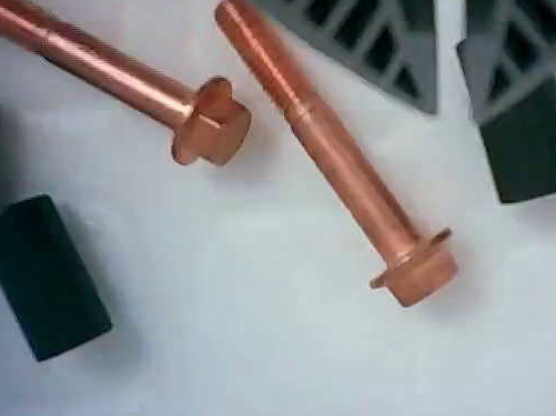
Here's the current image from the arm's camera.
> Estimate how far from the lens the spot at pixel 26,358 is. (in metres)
0.212 metres
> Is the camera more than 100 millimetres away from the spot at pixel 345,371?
yes
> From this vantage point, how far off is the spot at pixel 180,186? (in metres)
0.226 metres
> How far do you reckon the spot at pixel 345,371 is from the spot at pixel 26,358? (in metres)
0.137 metres
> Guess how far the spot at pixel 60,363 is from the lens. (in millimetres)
214 millimetres
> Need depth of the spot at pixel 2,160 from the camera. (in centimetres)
21.7 centimetres
